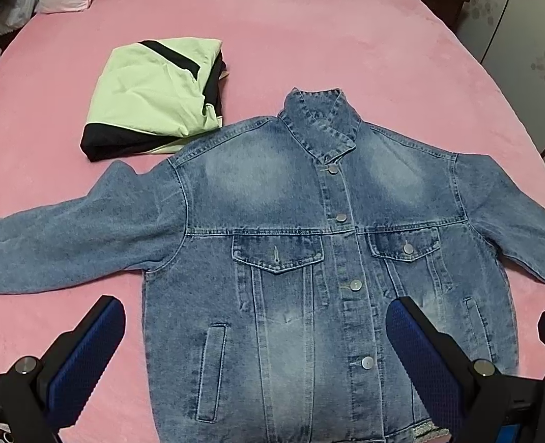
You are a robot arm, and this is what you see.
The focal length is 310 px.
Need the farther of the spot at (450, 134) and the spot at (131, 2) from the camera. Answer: the spot at (131, 2)
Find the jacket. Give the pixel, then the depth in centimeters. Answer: (304, 273), 43.4cm
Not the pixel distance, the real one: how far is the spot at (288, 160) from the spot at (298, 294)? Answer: 23.4cm
